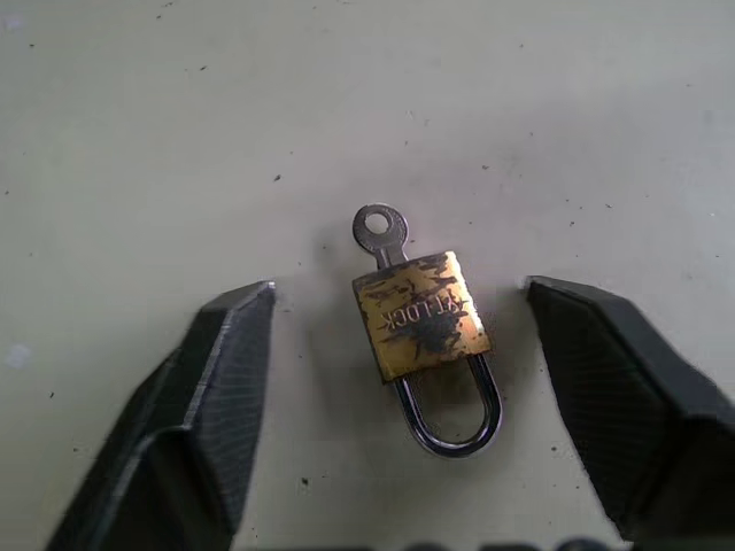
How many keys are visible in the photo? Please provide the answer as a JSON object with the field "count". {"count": 1}
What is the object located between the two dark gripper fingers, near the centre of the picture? It is a small brass padlock with a key inserted in it.
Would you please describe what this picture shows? The picture shows a worn brass padlock with a key inserted, lying upside down on a pale, speckled surface between two dark gripper fingers.
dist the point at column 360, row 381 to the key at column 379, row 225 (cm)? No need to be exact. 4 cm
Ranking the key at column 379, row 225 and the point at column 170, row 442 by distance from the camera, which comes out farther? the key at column 379, row 225
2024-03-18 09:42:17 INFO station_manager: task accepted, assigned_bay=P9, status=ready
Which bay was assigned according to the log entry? The assigned bay was P9.
